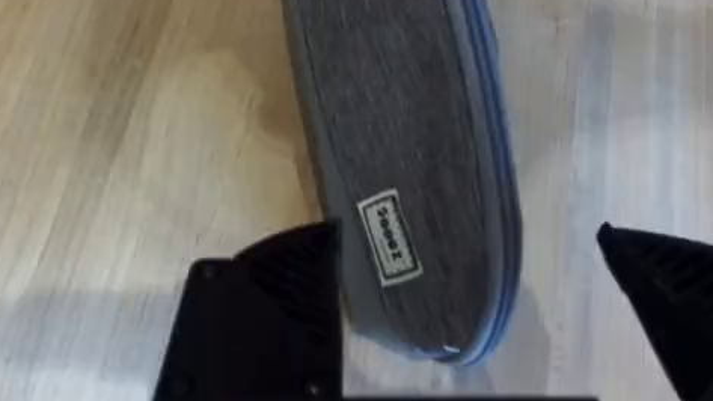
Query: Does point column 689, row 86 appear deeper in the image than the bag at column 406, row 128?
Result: Yes.
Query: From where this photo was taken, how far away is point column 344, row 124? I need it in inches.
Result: 9.2
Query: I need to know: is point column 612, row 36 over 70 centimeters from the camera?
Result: No.
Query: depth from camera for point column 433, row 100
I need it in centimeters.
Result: 20.9
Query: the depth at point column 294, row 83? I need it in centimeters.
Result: 28.0
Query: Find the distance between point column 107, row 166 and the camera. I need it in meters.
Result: 0.243
